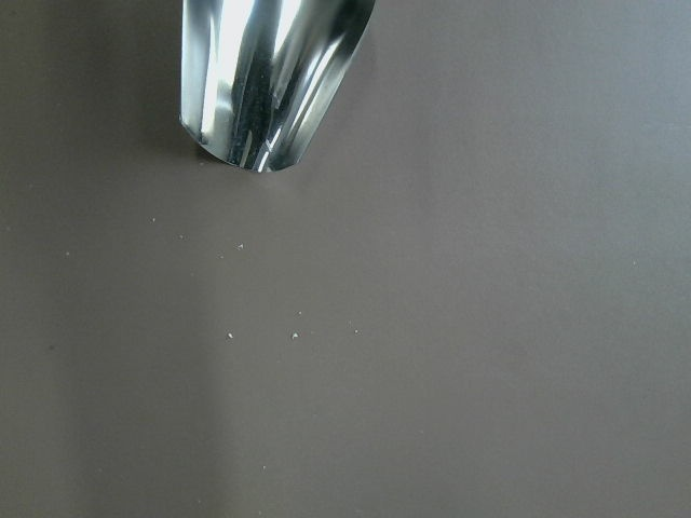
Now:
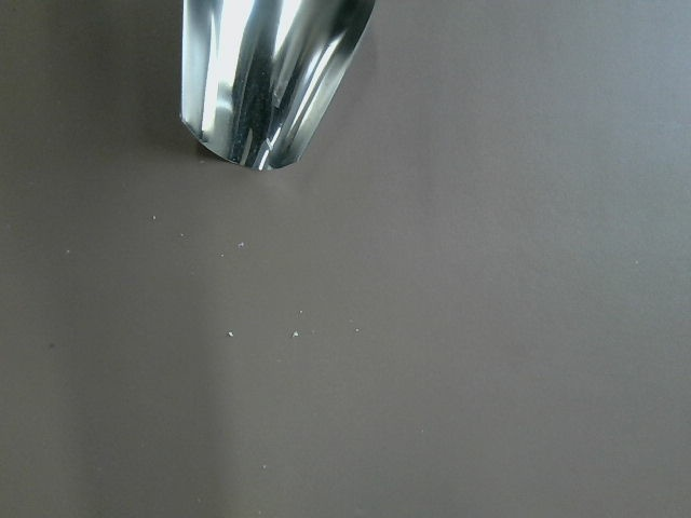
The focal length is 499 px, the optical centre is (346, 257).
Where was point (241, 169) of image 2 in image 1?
[240, 171]
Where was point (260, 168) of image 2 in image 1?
[260, 170]
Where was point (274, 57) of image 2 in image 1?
[274, 59]
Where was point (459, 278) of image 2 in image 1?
[458, 280]
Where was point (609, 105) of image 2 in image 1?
[607, 106]
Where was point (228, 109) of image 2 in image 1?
[227, 110]
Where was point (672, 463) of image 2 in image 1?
[669, 463]
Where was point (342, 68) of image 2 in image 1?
[342, 70]
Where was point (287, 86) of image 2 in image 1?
[287, 88]
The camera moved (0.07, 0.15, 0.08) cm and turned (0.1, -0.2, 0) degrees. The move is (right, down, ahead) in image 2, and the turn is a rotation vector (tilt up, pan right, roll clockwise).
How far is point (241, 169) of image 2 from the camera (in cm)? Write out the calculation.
Same point in image 1: (240, 171)
Lens distortion: small
With the camera's turn undone = (240, 171) rotated by (-0.1, 0.2, 0) degrees = (242, 172)
Disparity in y = 172 - 169 = 3 px, too small to triangulate
Estimated depth: about 29.7 cm
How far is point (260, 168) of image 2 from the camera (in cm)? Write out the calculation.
Same point in image 1: (260, 170)
Lens distortion: small
With the camera's turn undone = (260, 170) rotated by (-0.1, 0.2, 0) degrees = (262, 171)
Disparity in y = 171 - 168 = 3 px, too small to triangulate
Estimated depth: about 28.5 cm
